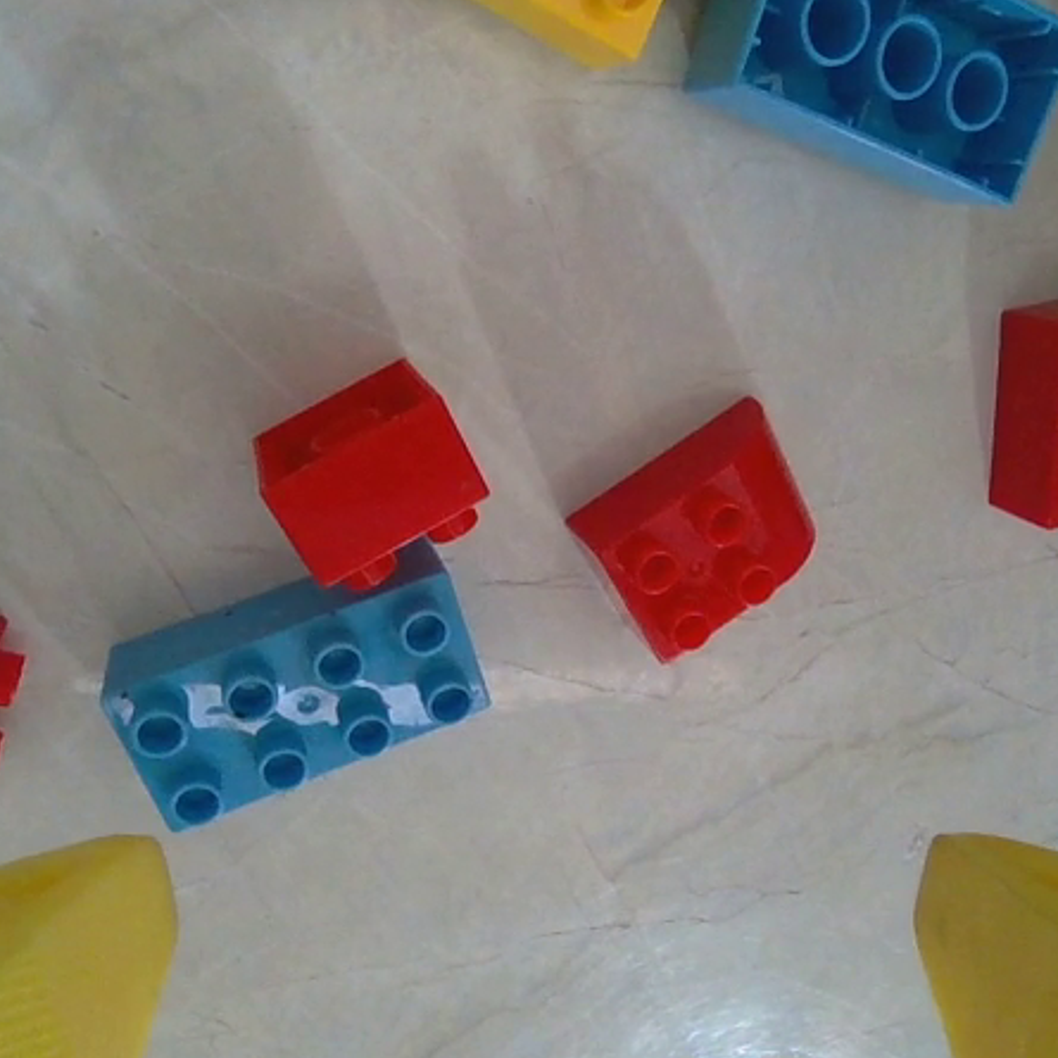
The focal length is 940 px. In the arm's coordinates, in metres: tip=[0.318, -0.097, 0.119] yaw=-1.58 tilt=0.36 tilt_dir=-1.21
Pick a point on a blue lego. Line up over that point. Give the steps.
Blue lego: pixel (909, 70)
Where the gripper would land: (389, 588)
Gap right in the image ≈ 0.095 m
Gap up in the image ≈ 0.087 m
Image right, in the arm's axes = (cos(yaw), sin(yaw)) = (cos(-1.58), sin(-1.58)) = (-0.009, -1.000)
Image up, in the arm's axes = (-sin(yaw), cos(yaw)) = (1.000, -0.009)
Move = gap right × image right + gap up × image up = 0.095 × (-0.009, -1.000) + 0.087 × (1.000, -0.009) = (0.086, -0.096) m
New position = tip + move = (0.318, -0.097) + (0.086, -0.096) = (0.404, -0.193) m
Distance to move = √(0.086² + (-0.096)²) = 0.129 m
Lined up already (within 0.02 m)? 0.129 ≥ 0.02, so no
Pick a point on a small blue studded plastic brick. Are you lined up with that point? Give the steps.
Small blue studded plastic brick: pixel (257, 695)
Where the gripper would land: (389, 588)
Gap right in the image ≈ -0.024 m
Gap up in the image ≈ -0.016 m
Image right, in the arm's axes = (cos(yaw), sin(yaw)) = (cos(-1.58), sin(-1.58)) = (-0.009, -1.000)
Image up, in the arm's axes = (-sin(yaw), cos(yaw)) = (1.000, -0.009)
Move = gap right × image right + gap up × image up = -0.024 × (-0.009, -1.000) + (-0.016) × (1.000, -0.009) = (-0.016, 0.024) m
New position = tip + move = (0.318, -0.097) + (-0.016, 0.024) = (0.302, -0.073) m
Distance to move = √((-0.016)² + 0.024²) = 0.029 m
Lined up (within 0.02 m)? 0.029 ≥ 0.02, so no
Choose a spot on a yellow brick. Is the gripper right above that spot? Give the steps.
Yellow brick: pixel (590, 5)
Where the gripper would land: (389, 588)
Gap right in the image ≈ 0.035 m
Gap up in the image ≈ 0.094 m
Image right, in the arm's axes = (cos(yaw), sin(yaw)) = (cos(-1.58), sin(-1.58)) = (-0.009, -1.000)
Image up, in the arm's axes = (-sin(yaw), cos(yaw)) = (1.000, -0.009)
Move = gap right × image right + gap up × image up = 0.035 × (-0.009, -1.000) + 0.094 × (1.000, -0.009) = (0.094, -0.036) m
New position = tip + move = (0.318, -0.097) + (0.094, -0.036) = (0.412, -0.133) m
Distance to move = √(0.094² + (-0.036)²) = 0.101 m
Lined up (within 0.02 m)? 0.101 ≥ 0.02, so no
